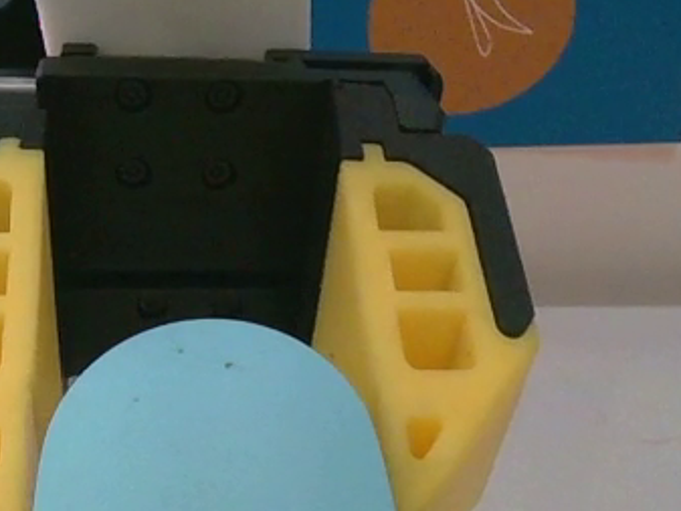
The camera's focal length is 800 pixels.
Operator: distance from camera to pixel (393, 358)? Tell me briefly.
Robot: About 4.3 inches.
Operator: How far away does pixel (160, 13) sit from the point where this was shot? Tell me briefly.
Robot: 5.9 inches, roughly.
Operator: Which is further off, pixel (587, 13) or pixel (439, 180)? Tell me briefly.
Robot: Looks like pixel (587, 13).
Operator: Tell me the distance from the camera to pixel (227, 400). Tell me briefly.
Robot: Around 3.5 inches.
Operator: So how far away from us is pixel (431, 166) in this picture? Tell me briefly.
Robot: 5.3 inches or so.
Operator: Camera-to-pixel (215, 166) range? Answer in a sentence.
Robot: I'd estimate 5.8 inches.
